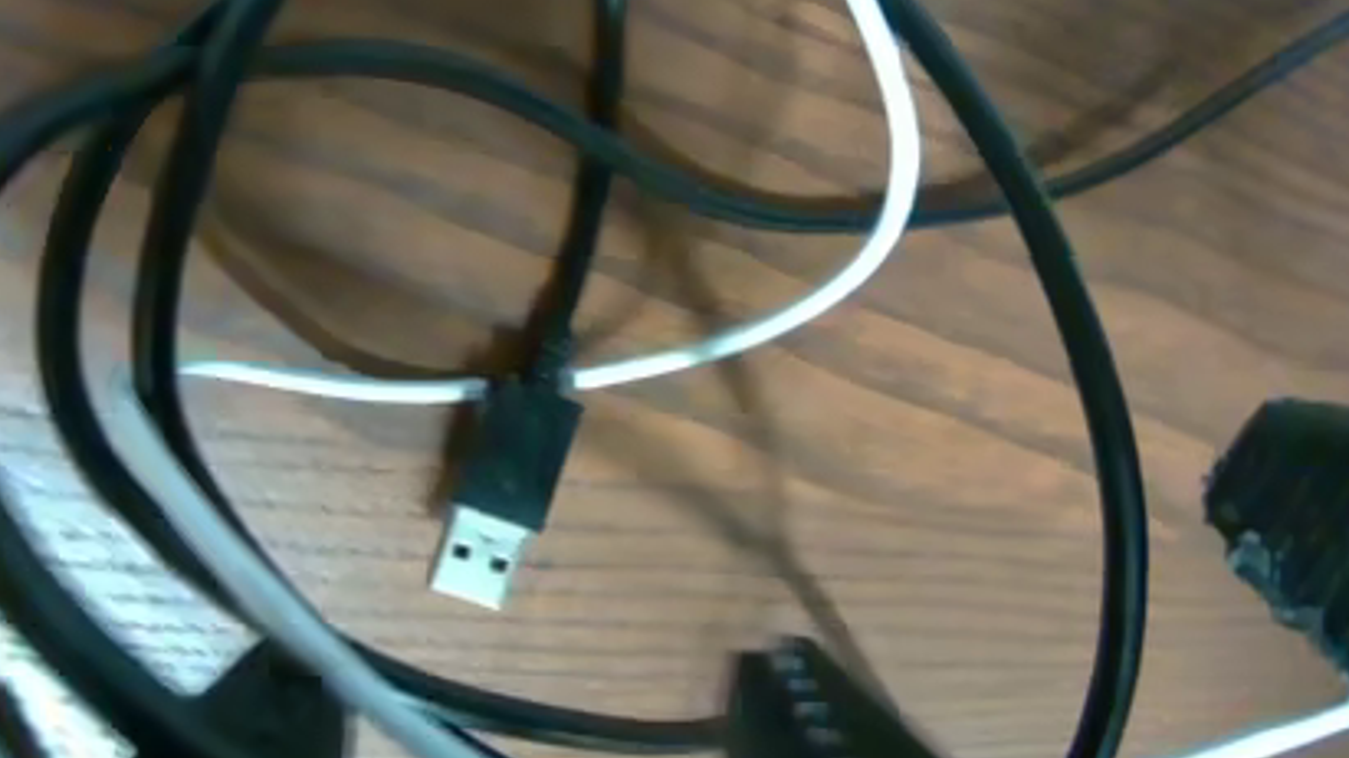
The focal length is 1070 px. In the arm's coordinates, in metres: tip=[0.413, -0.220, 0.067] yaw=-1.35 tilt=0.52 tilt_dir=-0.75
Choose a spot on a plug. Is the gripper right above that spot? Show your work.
Plug: pixel (526, 418)
Going straight down, the gripper lands at: (324, 469)
Gap right in the image ≈ 0.029 m
Gap up in the image ≈ 0.007 m
Image right, in the arm's axes = (cos(yaw), sin(yaw)) = (cos(-1.35), sin(-1.35)) = (0.219, -0.976)
Image up, in the arm's axes = (-sin(yaw), cos(yaw)) = (0.976, 0.219)
Move = gap right * image right + gap up * image up = 0.029 * (0.219, -0.976) + 0.007 * (0.976, 0.219) = (0.013, -0.027) m
Target = tip + move = (0.413, -0.220) + (0.013, -0.027) = (0.426, -0.247) m
Distance to move = sqrt(0.013^2 + (-0.027)^2) = 0.030 m
Lined up (within 0.02 m)? 0.030 >= 0.02, so no
